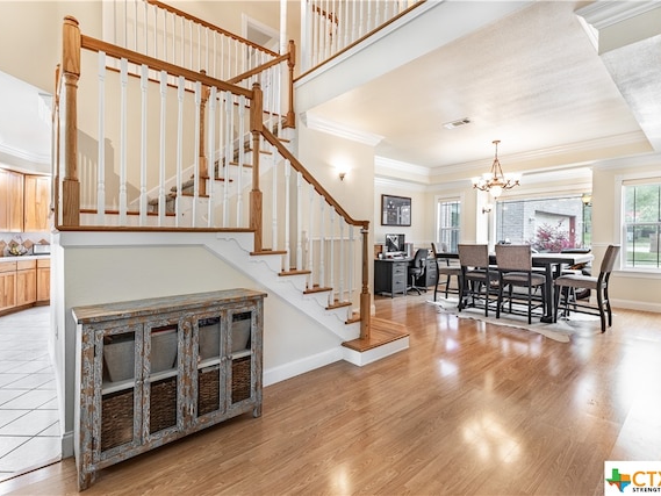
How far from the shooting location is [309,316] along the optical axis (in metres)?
2.94

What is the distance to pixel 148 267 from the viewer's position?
6.90ft

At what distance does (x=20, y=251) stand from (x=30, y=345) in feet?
9.29

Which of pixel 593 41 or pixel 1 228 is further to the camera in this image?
pixel 1 228

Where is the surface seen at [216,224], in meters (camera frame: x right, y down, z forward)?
(-1.27, -0.26, 3.78)

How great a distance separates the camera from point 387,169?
6978 mm

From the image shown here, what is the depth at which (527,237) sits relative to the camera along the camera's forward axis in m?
8.12

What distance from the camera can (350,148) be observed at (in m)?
4.75

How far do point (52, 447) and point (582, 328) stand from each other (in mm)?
5418

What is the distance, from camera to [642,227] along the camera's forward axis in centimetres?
547

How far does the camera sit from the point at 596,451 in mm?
1835

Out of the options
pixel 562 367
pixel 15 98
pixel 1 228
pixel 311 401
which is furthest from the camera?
pixel 1 228

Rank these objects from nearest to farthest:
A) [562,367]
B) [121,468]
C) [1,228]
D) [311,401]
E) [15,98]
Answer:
[121,468] < [311,401] < [562,367] < [15,98] < [1,228]

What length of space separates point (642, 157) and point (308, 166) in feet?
17.7

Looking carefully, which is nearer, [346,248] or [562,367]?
[562,367]

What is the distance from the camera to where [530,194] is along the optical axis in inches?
303

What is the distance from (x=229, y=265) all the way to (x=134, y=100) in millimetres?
2941

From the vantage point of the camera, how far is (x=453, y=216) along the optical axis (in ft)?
26.4

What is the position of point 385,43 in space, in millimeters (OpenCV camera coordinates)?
(513, -1910, 3125)

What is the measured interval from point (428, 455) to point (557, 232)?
317 inches

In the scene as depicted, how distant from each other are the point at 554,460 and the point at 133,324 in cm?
231

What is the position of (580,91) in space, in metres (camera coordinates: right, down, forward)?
(2.64, -1.66, 3.50)

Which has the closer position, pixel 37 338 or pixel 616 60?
pixel 616 60
